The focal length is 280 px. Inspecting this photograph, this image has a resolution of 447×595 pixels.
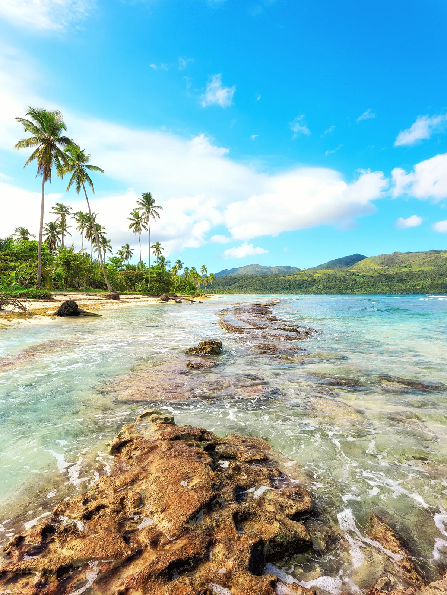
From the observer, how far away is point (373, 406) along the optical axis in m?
5.62

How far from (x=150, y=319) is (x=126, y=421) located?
632 inches

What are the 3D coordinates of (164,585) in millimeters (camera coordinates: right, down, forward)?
(-384, 1890, 1820)

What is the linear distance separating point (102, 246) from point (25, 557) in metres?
76.4

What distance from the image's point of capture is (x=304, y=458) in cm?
379

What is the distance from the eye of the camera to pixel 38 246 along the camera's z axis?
2908cm

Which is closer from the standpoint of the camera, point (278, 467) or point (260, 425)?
point (278, 467)

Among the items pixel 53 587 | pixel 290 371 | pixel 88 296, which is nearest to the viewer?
pixel 53 587

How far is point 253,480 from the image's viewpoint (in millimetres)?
3119

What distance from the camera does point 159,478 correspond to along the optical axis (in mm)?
2887

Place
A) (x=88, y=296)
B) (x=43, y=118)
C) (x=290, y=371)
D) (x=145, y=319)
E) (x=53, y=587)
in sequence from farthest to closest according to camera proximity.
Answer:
(x=88, y=296)
(x=43, y=118)
(x=145, y=319)
(x=290, y=371)
(x=53, y=587)

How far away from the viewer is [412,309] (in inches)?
1469

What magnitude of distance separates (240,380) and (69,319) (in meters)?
15.6

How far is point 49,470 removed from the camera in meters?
3.38

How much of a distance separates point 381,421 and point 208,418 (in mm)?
3077

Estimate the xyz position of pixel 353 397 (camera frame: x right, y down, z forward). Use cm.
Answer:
(285, 220, 611)

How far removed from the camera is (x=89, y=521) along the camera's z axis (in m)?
2.43

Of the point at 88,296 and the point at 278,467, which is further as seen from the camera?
the point at 88,296

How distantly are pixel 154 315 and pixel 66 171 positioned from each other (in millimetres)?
25384

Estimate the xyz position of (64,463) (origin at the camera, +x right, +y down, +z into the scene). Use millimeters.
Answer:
(-2016, 2115, 3525)

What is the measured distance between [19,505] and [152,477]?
4.41 feet

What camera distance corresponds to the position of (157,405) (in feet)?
17.8
